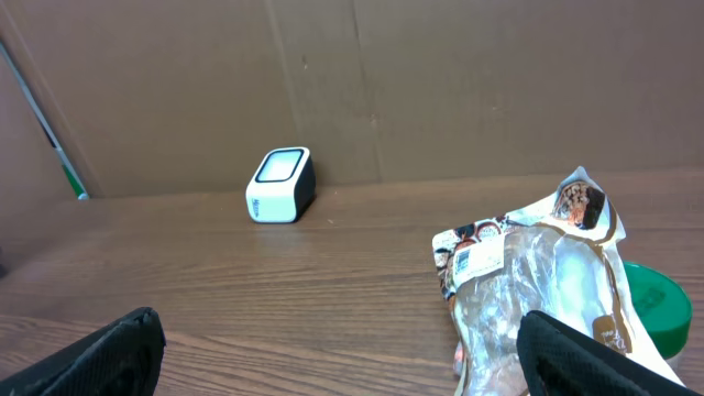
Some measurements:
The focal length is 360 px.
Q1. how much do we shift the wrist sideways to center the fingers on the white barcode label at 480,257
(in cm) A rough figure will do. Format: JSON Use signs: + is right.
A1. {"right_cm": 10}

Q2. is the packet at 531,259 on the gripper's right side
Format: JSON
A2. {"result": true}

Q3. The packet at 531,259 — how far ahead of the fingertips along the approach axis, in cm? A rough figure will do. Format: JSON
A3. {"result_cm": 13}

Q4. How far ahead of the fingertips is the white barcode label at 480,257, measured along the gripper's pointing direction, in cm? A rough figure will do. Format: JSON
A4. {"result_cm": 15}

